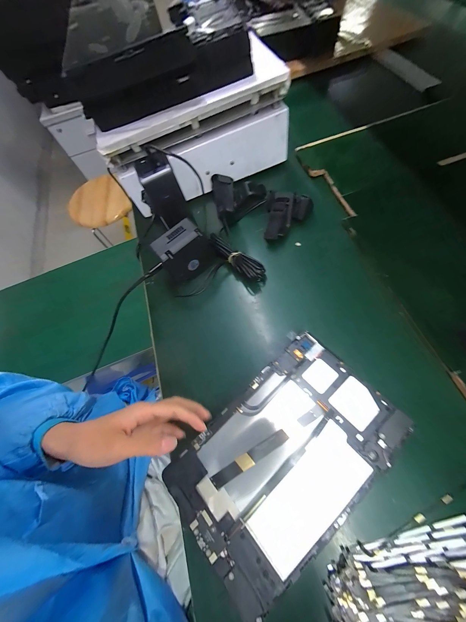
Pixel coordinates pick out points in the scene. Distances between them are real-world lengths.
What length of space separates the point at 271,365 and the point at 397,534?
0.656 feet

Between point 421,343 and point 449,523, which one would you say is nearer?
point 449,523

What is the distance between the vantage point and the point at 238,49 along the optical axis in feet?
0.985

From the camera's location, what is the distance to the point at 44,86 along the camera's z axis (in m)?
1.003

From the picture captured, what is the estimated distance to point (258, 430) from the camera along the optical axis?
25.8 centimetres

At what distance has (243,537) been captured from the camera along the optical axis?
21.9cm

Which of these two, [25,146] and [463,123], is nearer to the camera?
[463,123]

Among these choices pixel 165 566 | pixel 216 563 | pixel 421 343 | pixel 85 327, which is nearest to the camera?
pixel 216 563

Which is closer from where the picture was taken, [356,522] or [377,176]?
[356,522]

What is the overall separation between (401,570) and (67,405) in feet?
1.271

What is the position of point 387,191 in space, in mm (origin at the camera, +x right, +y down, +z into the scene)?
(253, -194, 365)

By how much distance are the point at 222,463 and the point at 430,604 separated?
0.210m

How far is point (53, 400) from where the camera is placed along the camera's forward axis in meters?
0.269

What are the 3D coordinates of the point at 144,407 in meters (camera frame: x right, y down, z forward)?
(-0.098, 0.108, 0.249)

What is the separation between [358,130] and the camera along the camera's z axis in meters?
0.437

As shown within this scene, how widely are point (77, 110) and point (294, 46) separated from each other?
1021 mm

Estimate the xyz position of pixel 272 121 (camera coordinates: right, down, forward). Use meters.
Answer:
(0.066, -0.311, 0.368)

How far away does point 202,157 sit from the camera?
38.5 centimetres

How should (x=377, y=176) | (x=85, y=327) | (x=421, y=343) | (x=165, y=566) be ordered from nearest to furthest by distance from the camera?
(x=421, y=343)
(x=165, y=566)
(x=377, y=176)
(x=85, y=327)

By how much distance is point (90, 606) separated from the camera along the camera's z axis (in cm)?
22.0

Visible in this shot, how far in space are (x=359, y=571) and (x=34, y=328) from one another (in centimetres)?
82.3

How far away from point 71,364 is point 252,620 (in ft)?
2.176

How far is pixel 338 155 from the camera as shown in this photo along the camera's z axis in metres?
0.418
